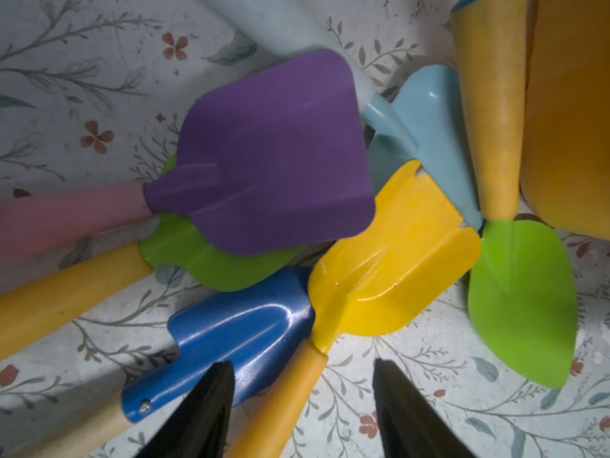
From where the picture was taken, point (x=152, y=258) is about 4.7 in away.
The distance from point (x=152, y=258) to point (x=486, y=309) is 7.4 in.
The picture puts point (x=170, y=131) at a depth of 4.8 in.
